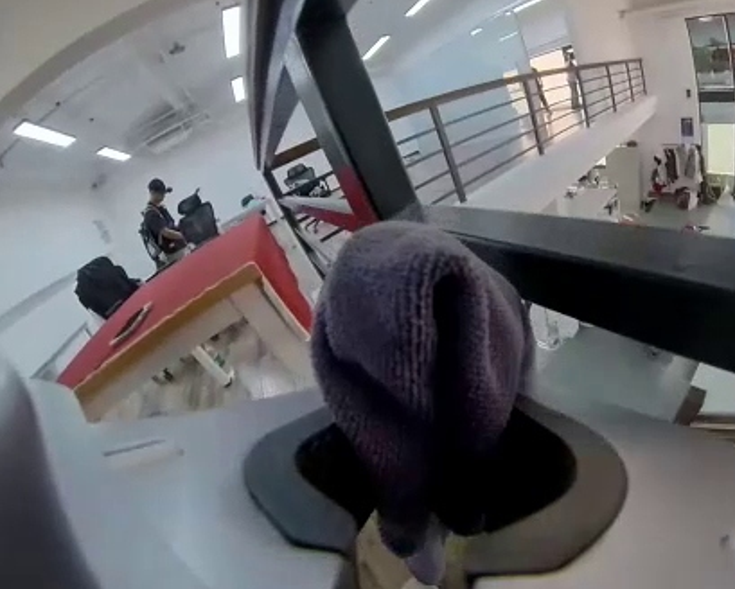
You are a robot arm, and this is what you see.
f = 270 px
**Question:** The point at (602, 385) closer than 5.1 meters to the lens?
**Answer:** Yep

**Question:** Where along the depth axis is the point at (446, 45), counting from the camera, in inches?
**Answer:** 130.9 inches

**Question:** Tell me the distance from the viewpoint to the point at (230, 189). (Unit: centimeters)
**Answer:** 521.6 centimeters

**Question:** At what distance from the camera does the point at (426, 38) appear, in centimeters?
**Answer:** 353.0 centimeters

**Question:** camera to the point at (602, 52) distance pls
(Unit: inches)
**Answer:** 69.5 inches

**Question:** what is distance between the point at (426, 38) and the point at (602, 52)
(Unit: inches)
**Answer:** 122.4 inches

